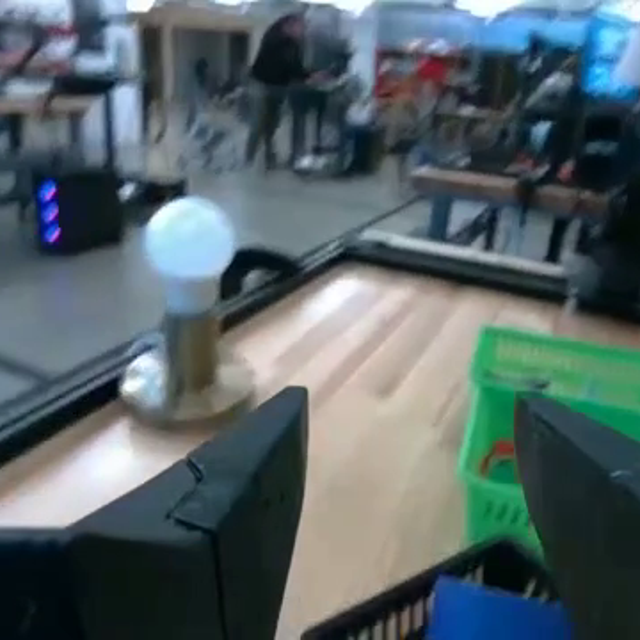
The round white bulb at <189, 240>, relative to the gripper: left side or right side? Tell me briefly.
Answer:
Measured against the claw, the round white bulb at <189, 240> lies left.
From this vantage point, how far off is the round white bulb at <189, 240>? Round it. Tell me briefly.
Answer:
The camera sees the round white bulb at <189, 240> at a depth of 38 centimetres.
